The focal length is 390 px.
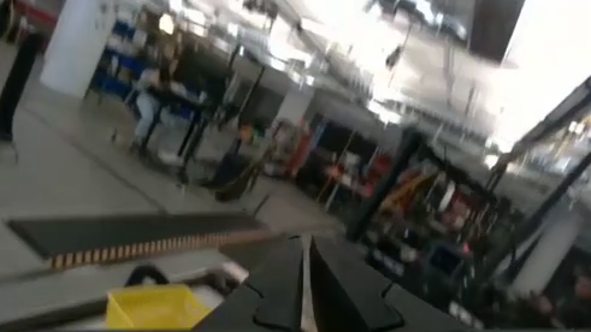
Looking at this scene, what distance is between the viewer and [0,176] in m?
2.53

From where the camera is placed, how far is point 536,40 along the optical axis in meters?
3.41

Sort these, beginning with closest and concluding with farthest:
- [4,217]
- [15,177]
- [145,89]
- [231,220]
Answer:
1. [4,217]
2. [15,177]
3. [231,220]
4. [145,89]

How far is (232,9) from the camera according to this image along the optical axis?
4999 millimetres

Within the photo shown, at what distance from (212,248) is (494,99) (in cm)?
344.0

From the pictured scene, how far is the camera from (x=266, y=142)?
5.11 metres

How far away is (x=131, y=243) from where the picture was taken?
2.45 metres

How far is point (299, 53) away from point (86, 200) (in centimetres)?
330.2

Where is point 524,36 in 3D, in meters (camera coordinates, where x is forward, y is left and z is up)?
(3.443, -1.931, 1.094)

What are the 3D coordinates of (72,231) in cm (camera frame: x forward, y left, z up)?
(228.3, 136.5, -40.1)

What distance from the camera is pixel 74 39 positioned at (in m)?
4.49

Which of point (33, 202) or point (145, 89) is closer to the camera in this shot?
point (33, 202)

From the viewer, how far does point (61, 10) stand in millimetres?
4354

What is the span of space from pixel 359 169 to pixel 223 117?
73.24 inches

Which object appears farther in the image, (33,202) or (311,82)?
(311,82)

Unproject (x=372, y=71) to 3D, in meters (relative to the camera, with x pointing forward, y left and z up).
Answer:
(4.849, -0.927, 1.145)

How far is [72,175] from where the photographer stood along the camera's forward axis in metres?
3.06

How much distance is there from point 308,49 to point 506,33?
2.31 meters

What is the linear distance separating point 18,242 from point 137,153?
2460mm

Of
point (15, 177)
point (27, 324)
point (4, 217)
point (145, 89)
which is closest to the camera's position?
point (27, 324)

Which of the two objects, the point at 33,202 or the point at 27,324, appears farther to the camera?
the point at 33,202

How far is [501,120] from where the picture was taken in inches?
181.53

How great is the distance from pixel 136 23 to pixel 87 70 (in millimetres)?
857
